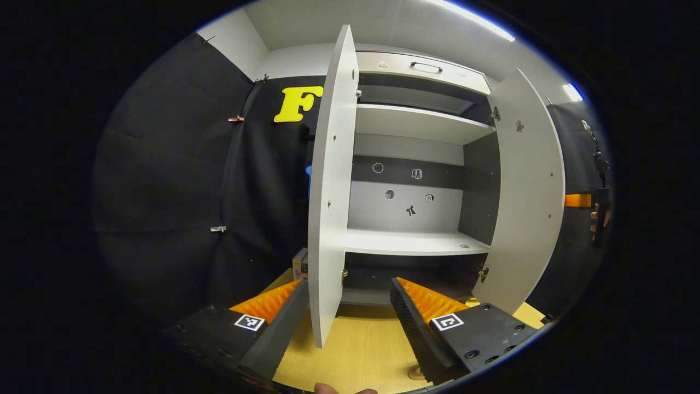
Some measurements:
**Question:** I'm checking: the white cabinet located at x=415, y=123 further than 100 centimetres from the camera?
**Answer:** Nope

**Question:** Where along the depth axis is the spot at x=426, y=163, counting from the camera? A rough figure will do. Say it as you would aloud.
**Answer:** Sixty-nine centimetres

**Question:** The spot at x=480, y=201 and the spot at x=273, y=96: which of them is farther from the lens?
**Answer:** The spot at x=273, y=96

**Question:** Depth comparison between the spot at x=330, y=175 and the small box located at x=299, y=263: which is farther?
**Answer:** The small box located at x=299, y=263

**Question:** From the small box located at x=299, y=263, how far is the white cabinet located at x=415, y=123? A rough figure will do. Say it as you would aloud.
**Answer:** Sixty-nine centimetres

